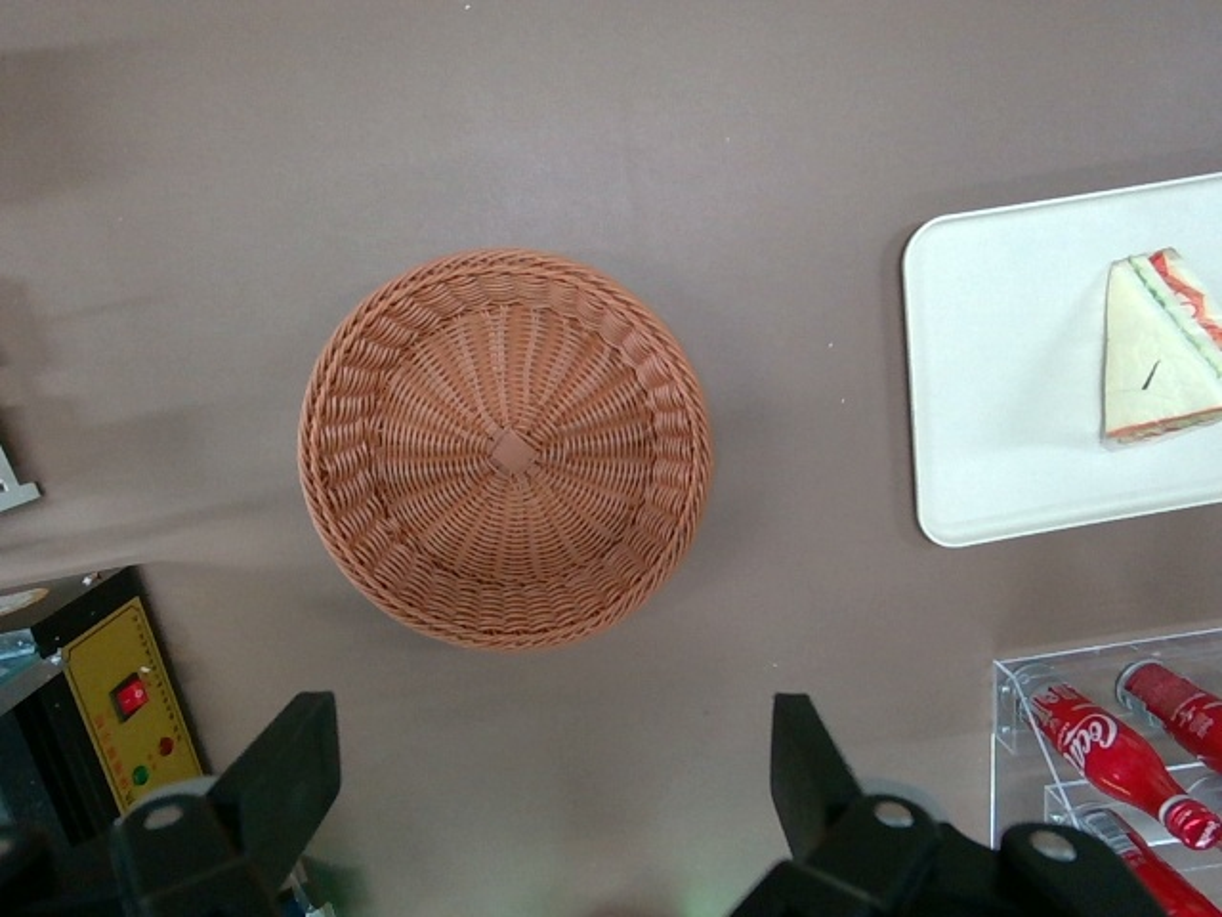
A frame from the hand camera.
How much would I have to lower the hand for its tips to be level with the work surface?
0.424 meters
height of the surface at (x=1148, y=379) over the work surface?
0.048 meters
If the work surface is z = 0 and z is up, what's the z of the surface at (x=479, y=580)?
0.016 meters
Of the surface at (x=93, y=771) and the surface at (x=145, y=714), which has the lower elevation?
the surface at (x=145, y=714)
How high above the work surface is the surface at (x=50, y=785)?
0.135 meters
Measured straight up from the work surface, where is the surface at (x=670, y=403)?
0.037 meters
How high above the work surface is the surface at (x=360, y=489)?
0.022 meters
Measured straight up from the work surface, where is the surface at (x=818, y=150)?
0.000 meters
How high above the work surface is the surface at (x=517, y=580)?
0.016 meters
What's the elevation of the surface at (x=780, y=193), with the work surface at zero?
0.000 meters
